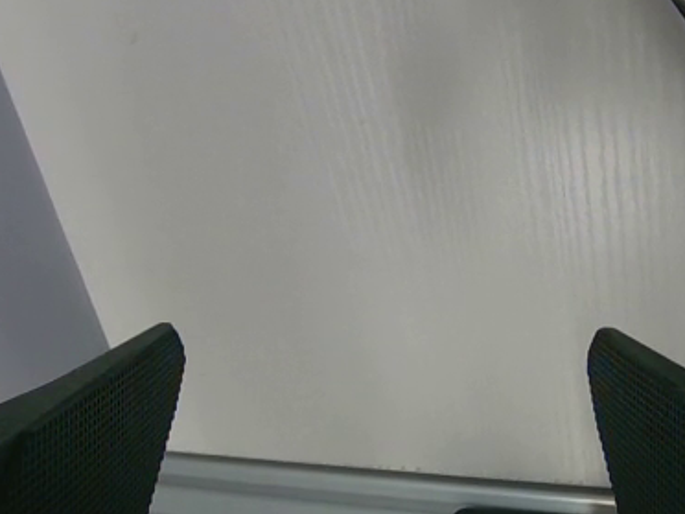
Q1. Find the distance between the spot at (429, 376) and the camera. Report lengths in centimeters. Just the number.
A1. 29.1

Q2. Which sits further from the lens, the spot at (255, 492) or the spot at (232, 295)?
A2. spot at (255, 492)

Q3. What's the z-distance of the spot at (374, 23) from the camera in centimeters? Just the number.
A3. 23.4

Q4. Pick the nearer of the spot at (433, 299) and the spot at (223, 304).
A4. spot at (433, 299)

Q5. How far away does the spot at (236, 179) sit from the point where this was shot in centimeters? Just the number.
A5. 28.4

